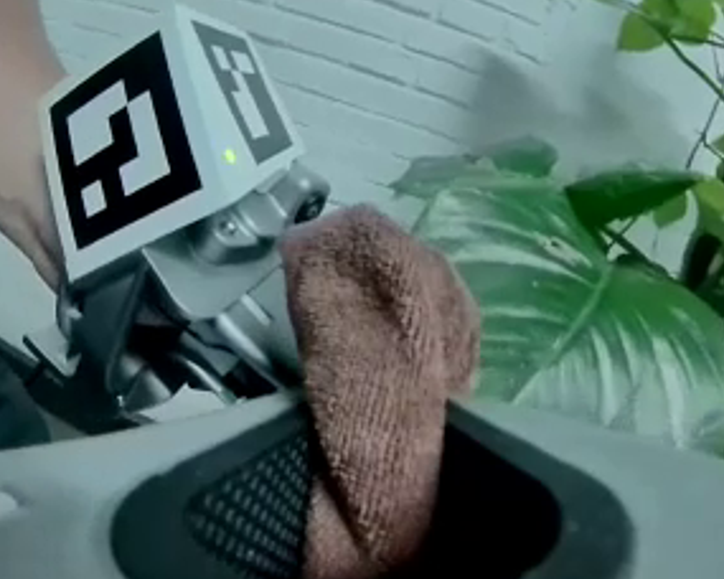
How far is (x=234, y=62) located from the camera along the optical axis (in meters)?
0.118

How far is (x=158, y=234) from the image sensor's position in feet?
0.317

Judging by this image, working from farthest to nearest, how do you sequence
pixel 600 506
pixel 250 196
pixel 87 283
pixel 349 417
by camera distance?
pixel 250 196
pixel 87 283
pixel 349 417
pixel 600 506

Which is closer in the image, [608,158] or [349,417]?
[349,417]

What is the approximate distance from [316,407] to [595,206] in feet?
0.862

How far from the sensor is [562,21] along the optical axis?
52.5cm

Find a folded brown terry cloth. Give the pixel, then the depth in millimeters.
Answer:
(372,333), 92 millimeters

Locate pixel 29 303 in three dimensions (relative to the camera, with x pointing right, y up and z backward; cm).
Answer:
(-90.4, -8.4, -89.3)

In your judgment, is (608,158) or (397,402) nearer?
(397,402)

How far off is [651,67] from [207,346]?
843 mm

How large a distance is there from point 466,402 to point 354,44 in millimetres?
661

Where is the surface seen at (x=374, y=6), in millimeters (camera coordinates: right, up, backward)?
(18, 485, -546)

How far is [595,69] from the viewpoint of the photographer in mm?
554

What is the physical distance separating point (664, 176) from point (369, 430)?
261 mm

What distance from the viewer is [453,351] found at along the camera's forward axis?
10.1 centimetres

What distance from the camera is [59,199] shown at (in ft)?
0.338

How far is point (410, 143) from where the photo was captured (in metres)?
0.644

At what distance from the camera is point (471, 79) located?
0.587 metres
